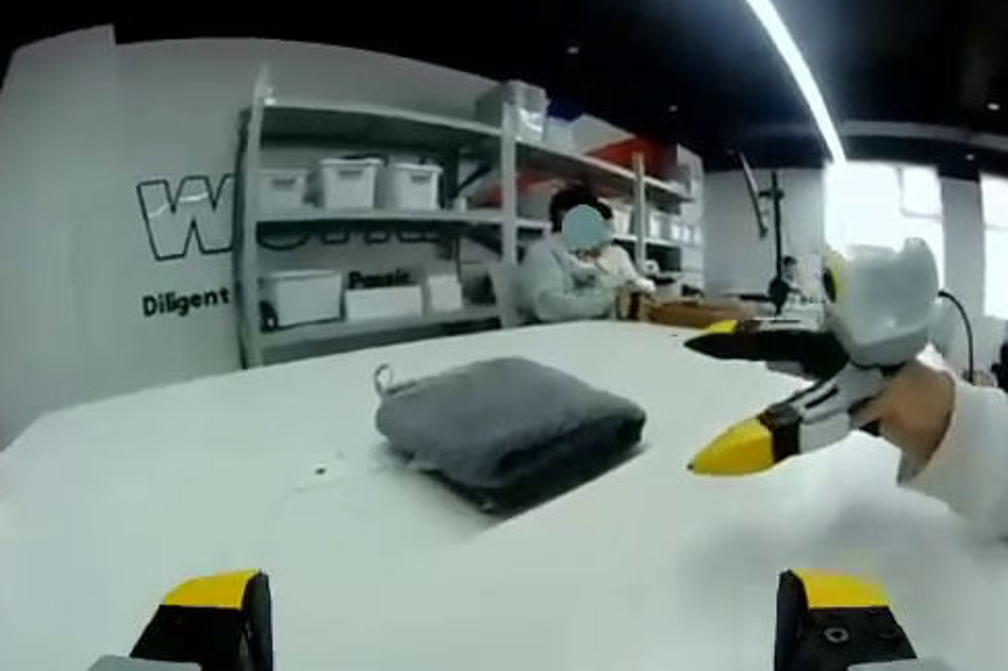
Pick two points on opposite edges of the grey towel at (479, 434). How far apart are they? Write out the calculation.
Actual size: about 21.4 cm
Opposite edges: (391, 443), (643, 419)
Size in the image = sqrt((643 - 391)^2 + (443 - 419)^2) = 253 px
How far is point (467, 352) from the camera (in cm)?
88.8
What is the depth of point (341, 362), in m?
0.822
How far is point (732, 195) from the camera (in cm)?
526.4
